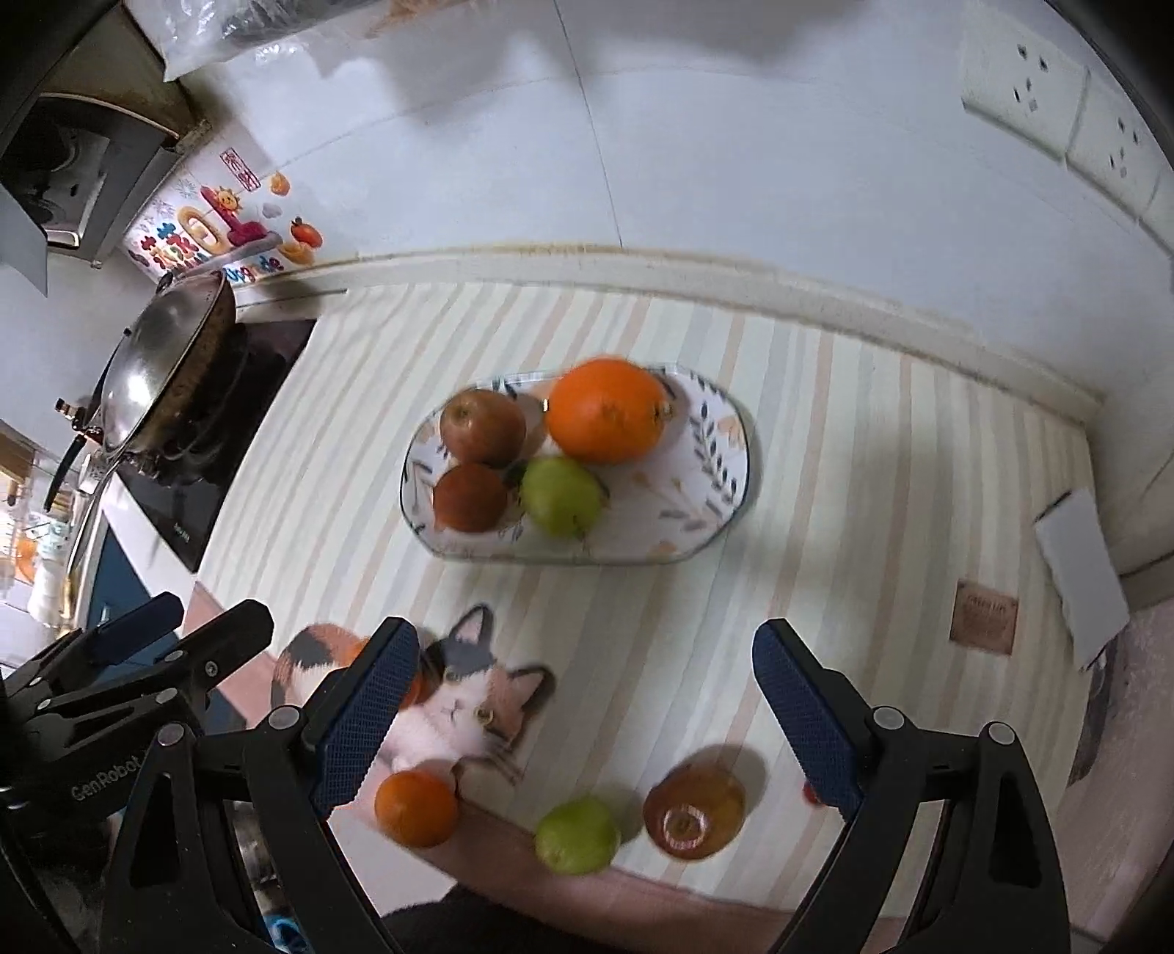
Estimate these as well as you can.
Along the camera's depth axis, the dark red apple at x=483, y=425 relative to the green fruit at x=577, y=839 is farther.
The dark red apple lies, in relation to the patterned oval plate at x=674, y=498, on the left side of it in the image.
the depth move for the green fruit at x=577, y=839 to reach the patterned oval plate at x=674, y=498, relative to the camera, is farther
